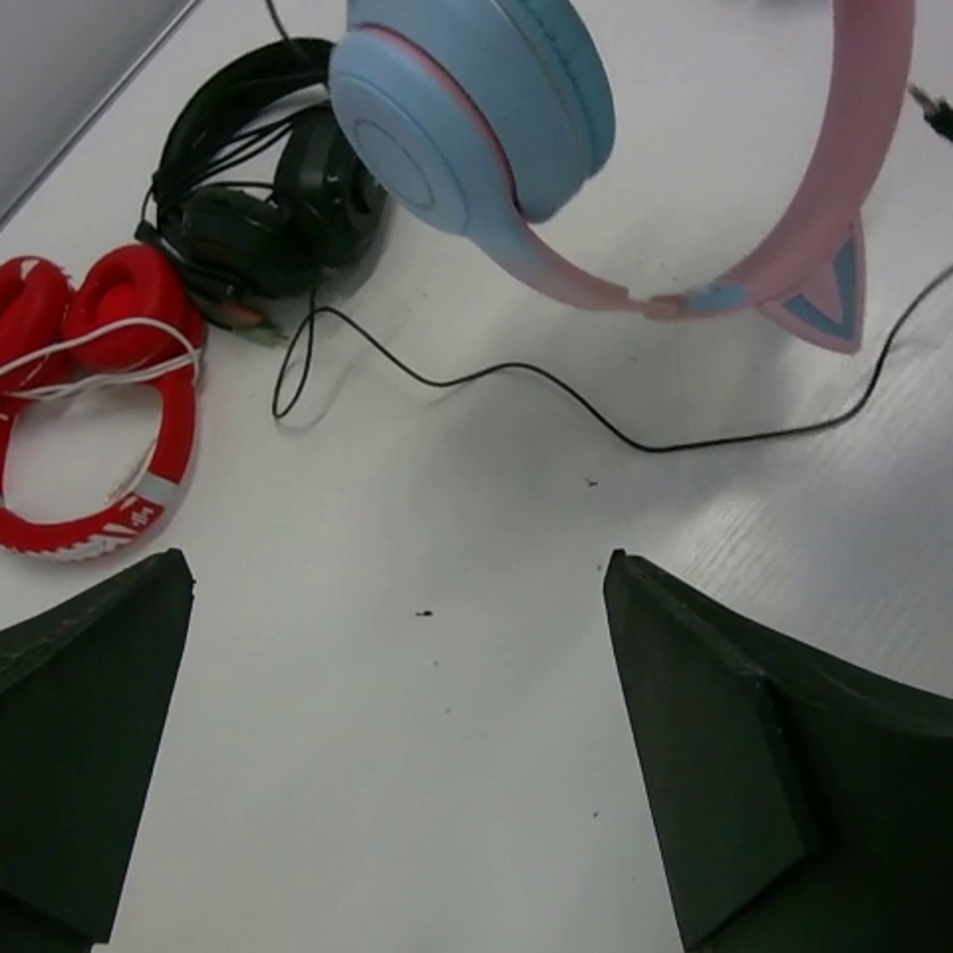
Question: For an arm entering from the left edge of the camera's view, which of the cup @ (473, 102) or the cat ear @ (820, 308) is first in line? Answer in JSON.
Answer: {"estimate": "the cup"}

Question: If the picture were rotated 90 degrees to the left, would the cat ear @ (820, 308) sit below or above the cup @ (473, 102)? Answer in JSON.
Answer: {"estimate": "above"}

